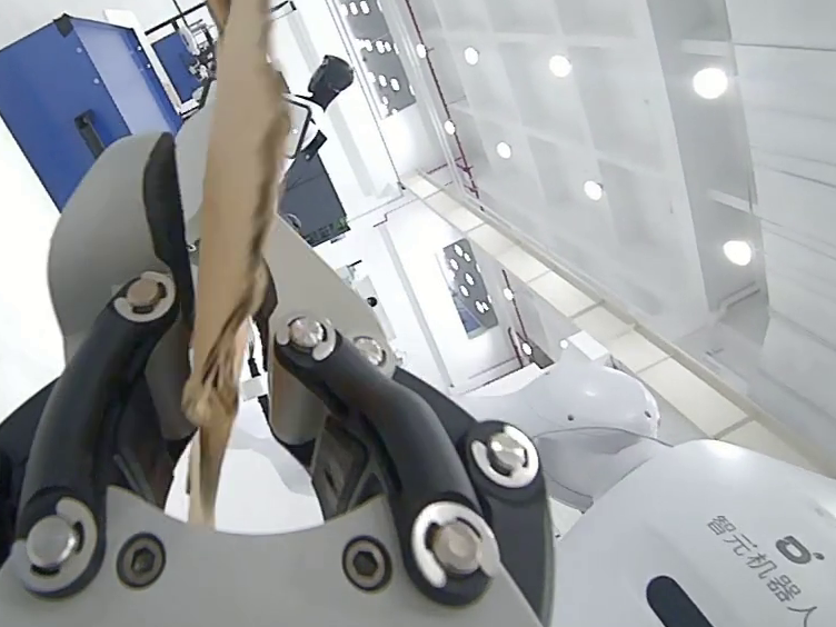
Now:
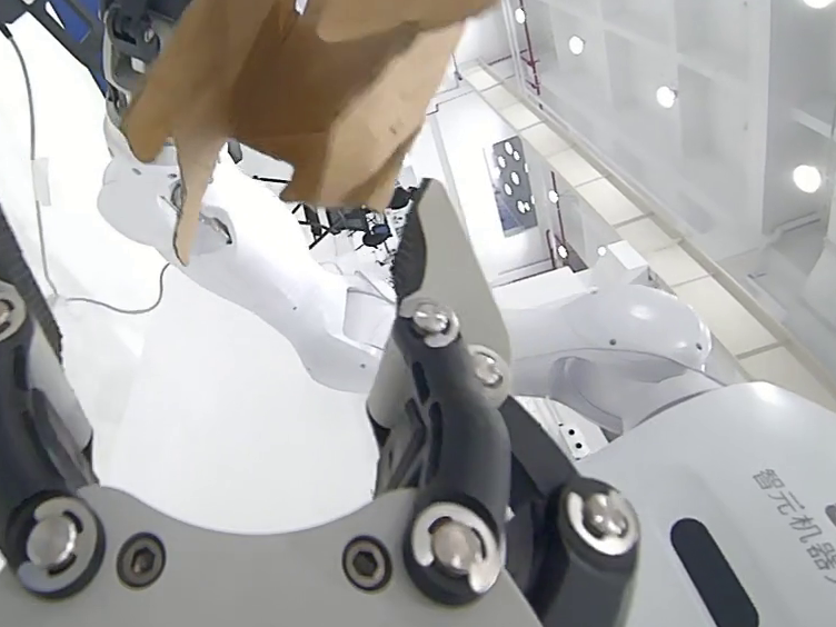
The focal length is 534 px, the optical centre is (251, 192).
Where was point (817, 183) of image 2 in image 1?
[748, 256]
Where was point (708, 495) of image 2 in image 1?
[671, 549]
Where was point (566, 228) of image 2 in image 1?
[526, 324]
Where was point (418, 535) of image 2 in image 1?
on the gripper
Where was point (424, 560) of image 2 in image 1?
on the gripper
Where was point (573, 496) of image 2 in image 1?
on the gripper
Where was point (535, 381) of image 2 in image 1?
hidden
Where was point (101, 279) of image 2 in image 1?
hidden
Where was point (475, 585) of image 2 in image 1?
on the gripper
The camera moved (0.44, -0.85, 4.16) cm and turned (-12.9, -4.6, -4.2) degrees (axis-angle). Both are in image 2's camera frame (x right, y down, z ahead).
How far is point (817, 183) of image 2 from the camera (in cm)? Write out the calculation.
Match in image 1: (748, 256)
Lens distortion: too large to triangulate
Estimated depth: about 476.7 cm
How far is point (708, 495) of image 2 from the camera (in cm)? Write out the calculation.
Match in image 1: (671, 549)
Lens distortion: too large to triangulate
Estimated depth: about 31.3 cm
